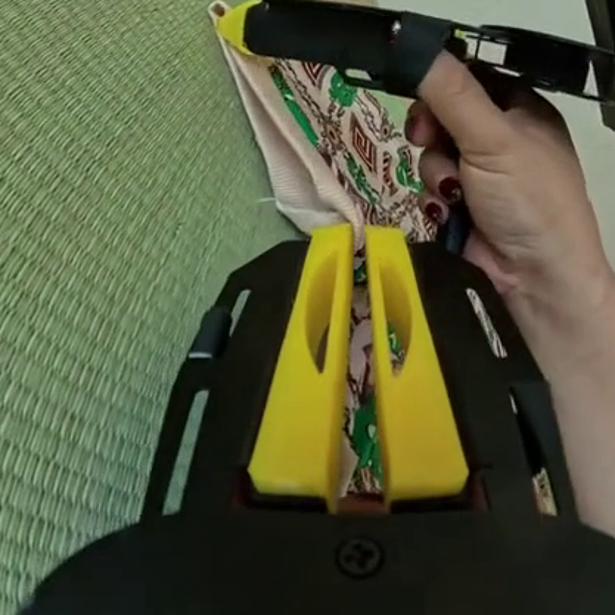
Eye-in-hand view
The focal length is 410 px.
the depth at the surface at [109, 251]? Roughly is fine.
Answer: 14 cm
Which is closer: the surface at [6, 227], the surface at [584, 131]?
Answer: the surface at [6, 227]
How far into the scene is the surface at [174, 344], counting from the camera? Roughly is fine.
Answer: 15 cm
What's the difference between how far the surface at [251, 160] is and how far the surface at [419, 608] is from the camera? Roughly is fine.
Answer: 17 cm
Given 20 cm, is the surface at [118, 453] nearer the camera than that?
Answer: yes
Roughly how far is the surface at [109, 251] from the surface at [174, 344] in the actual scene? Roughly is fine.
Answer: 4 cm
